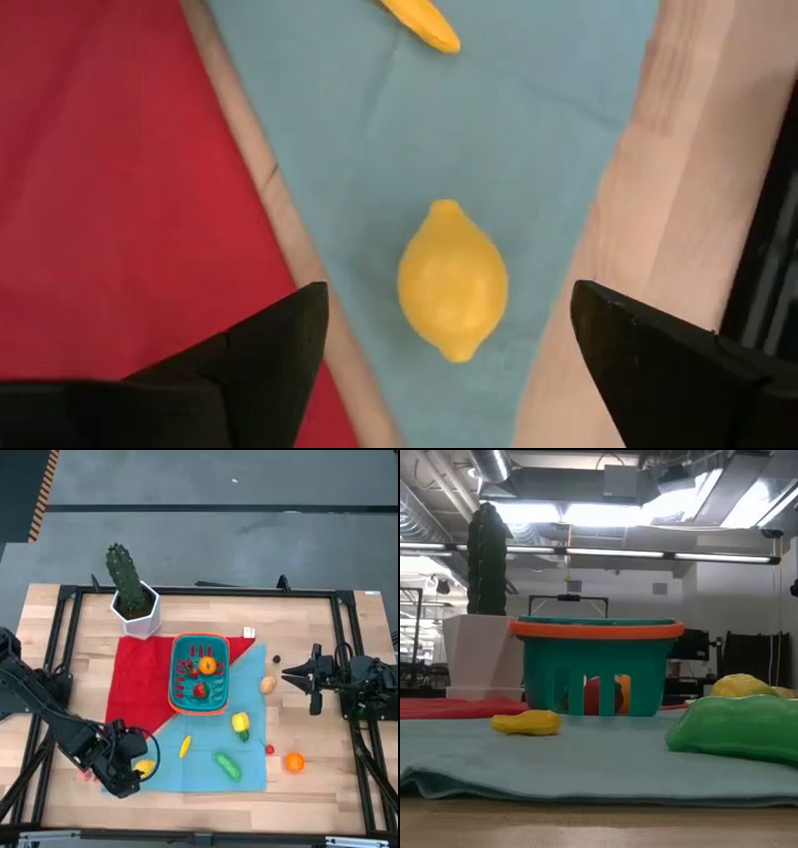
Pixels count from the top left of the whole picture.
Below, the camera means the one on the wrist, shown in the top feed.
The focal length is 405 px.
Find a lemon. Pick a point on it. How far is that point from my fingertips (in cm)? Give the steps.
Where the fingertips would meet: pixel (439, 298), depth ≈ 11.0 cm
Lemon: pixel (453, 281), depth ≈ 14.9 cm
Ahead = object depth − fingertip depth = 14.9 − 11.0 = 3.9 cm
Right of the fingertips ≈ 0.8 cm
Down from the fingertips ≈ 0.0 cm
Straight-line distance = √(ahead² + right² + down²) = √(3.9² + 0.8² + 0.0²) = 4.0 cm
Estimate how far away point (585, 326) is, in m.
0.098
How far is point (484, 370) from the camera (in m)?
0.182
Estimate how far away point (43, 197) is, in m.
0.161
